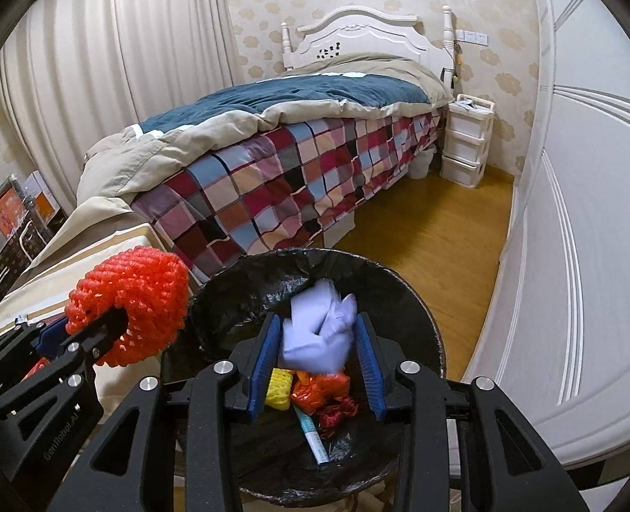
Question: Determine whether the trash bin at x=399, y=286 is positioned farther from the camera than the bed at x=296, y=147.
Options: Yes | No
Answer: No

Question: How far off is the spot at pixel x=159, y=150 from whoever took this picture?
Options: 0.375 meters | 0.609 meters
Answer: 0.375 meters

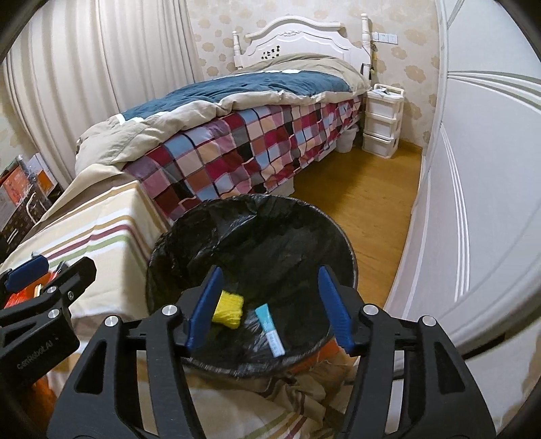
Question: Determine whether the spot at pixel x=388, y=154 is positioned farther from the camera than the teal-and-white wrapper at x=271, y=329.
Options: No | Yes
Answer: Yes

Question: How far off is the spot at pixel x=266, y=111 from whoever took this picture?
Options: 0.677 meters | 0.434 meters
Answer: 0.677 meters

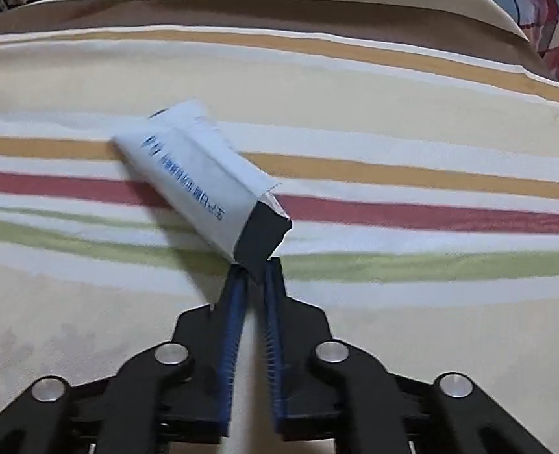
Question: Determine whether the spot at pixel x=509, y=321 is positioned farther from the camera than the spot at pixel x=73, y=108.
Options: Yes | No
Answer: No

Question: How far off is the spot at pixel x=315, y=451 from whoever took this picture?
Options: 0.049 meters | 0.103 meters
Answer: 0.103 meters

